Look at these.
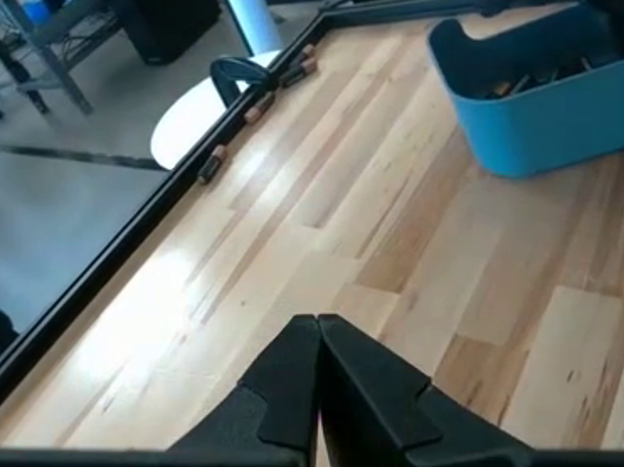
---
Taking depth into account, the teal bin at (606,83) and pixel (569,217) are 8 centimeters apart.
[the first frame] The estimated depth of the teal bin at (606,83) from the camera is 34 centimeters.
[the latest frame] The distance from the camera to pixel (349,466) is 8 centimeters.
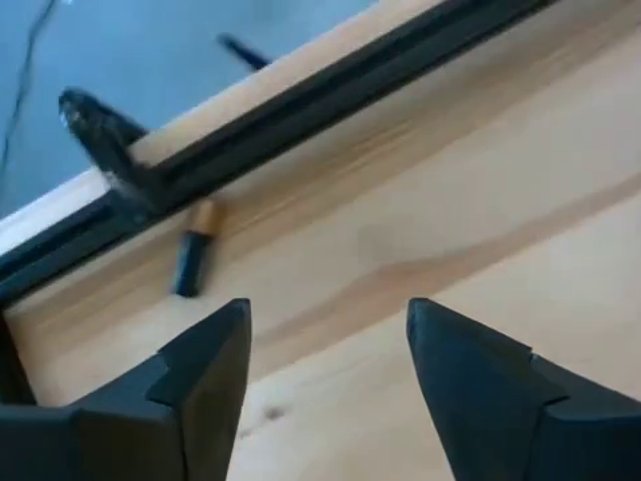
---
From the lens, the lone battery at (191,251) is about 21 centimeters away.
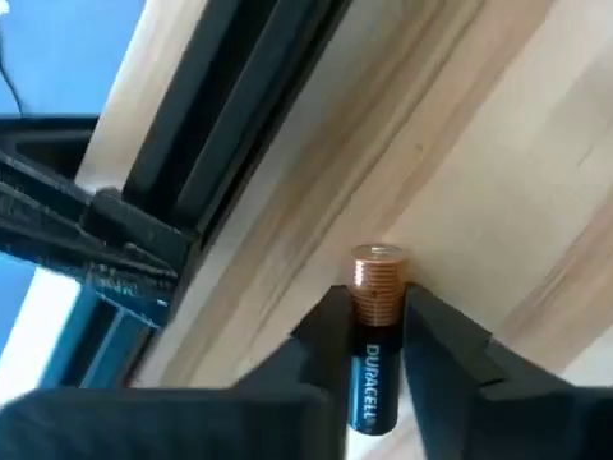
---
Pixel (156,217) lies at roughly 10 centimeters from the camera.
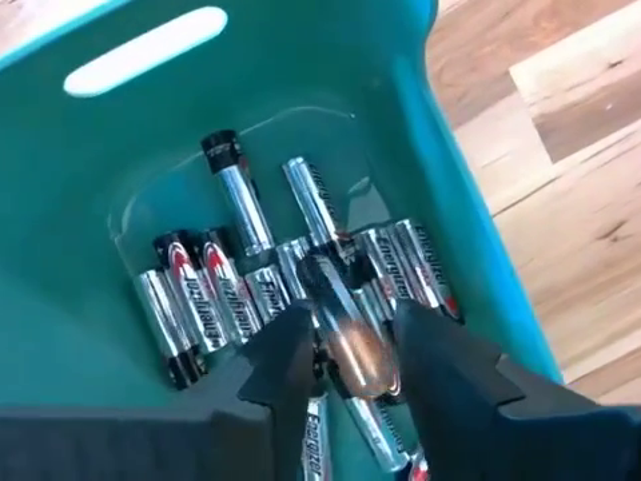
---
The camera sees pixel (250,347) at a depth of 8 centimeters.
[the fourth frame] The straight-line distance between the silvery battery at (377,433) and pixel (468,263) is 8 centimeters.
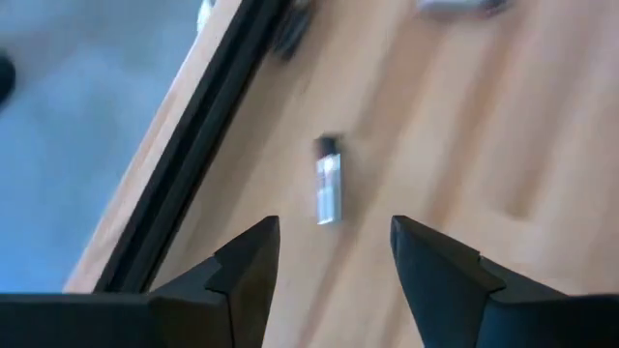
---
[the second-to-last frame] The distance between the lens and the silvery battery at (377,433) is 17 centimeters.
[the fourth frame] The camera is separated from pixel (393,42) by 13 centimeters.
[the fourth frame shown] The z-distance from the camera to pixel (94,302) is 16 centimeters.
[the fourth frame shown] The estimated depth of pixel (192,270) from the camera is 17 centimeters.
